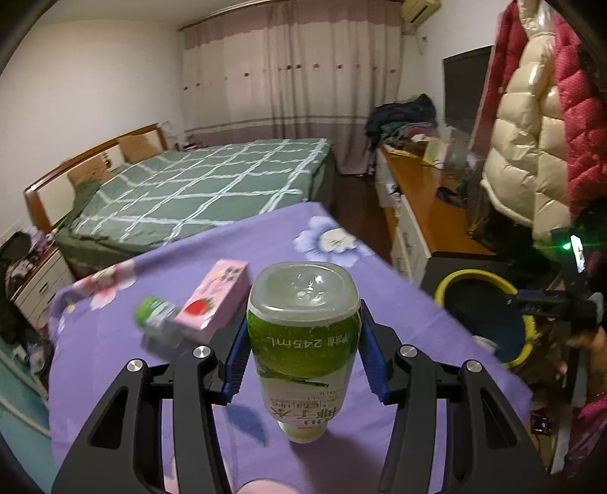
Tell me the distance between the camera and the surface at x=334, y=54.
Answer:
The surface at x=334, y=54 sits about 2.04 m away.
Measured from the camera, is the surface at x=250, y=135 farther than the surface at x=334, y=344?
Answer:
yes
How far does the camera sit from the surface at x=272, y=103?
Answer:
It's 2.54 m away.
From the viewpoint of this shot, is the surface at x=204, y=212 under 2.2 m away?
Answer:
yes
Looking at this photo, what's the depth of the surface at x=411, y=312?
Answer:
It's roughly 0.28 m from the lens.
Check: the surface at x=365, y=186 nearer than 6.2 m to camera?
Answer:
yes
